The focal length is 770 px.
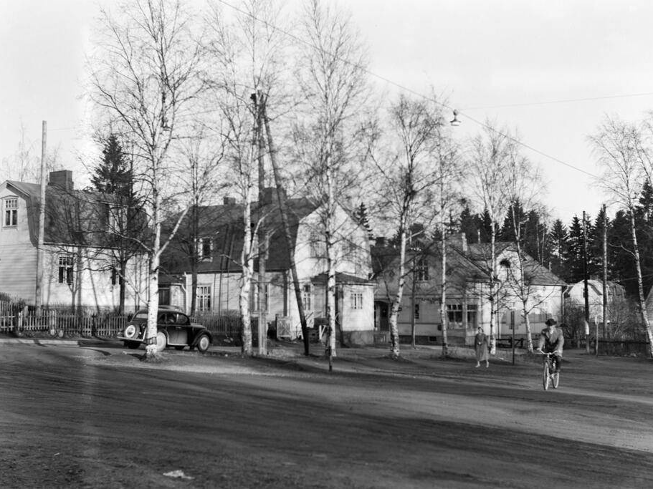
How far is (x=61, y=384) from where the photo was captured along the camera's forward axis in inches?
658

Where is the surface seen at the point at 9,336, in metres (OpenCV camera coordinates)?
(-14.01, 4.09, 33.80)

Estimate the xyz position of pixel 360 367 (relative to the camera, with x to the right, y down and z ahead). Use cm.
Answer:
(124, 455, 2830)

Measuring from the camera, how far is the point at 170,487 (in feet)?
25.3

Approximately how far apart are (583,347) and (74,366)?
45724mm

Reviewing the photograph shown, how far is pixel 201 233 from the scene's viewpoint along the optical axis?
1866 inches

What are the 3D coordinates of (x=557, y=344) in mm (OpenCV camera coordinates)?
(6309, 2724, 20970)

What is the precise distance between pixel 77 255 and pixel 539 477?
33.0m

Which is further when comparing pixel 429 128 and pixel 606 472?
pixel 429 128

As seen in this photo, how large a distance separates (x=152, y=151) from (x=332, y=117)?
9215 mm

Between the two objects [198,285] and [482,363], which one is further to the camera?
[198,285]

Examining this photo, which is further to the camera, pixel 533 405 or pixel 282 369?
pixel 282 369

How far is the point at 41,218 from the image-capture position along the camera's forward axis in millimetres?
37273

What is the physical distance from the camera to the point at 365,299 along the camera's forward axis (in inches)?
2063

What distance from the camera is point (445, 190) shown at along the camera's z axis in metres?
34.5

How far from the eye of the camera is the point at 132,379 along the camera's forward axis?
18.8 metres

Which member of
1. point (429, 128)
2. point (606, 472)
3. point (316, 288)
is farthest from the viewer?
point (316, 288)

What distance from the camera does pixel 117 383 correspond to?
17741mm

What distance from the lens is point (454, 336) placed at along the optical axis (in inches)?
2361

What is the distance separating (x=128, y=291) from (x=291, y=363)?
24.0 metres

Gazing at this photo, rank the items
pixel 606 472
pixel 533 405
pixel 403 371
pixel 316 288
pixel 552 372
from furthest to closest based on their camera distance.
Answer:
pixel 316 288 > pixel 403 371 > pixel 552 372 > pixel 533 405 > pixel 606 472

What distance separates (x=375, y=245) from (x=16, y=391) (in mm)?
37715

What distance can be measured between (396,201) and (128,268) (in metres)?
21.4
